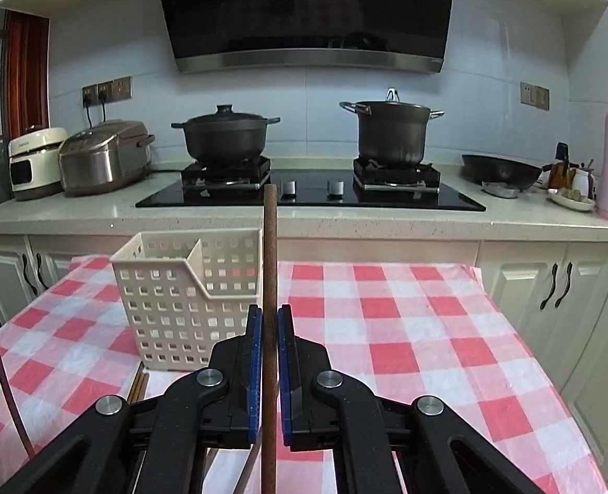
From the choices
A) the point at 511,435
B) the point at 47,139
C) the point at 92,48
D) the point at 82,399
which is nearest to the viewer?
the point at 511,435

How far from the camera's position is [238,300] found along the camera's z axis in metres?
0.298

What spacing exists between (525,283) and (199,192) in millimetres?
848

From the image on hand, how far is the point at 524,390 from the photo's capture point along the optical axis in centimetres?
28.8

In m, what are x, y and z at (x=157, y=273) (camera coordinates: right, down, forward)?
(-0.139, 0.026, 0.284)

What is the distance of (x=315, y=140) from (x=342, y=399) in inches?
43.87

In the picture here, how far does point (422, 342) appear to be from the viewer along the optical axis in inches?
15.44

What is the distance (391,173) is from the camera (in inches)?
30.51

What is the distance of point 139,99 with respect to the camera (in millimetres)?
1036

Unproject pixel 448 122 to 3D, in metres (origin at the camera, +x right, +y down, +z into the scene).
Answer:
(0.557, -0.460, 1.063)

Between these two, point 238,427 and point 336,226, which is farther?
point 336,226

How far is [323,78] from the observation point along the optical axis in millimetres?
1018

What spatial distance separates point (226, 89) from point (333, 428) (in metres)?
1.174

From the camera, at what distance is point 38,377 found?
27.7 centimetres

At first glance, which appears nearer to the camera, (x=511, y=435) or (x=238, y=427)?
(x=238, y=427)

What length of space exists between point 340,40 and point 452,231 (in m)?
0.689

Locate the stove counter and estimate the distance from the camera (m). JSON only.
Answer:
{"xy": [319, 217], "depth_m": 0.583}

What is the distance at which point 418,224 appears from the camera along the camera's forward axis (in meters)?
0.580
